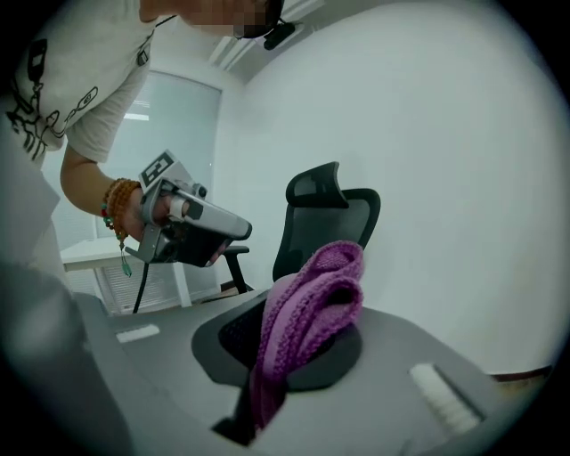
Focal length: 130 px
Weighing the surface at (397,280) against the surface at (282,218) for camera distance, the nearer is the surface at (397,280).
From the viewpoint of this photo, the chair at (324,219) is 55.0 cm away.
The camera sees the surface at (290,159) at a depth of 97.5 cm.
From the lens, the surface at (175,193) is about 13.6 cm away.
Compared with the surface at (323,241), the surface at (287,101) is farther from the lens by 43.9 cm.
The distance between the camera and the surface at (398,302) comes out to 51.8 cm.
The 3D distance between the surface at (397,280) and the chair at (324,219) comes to 50.2 cm.
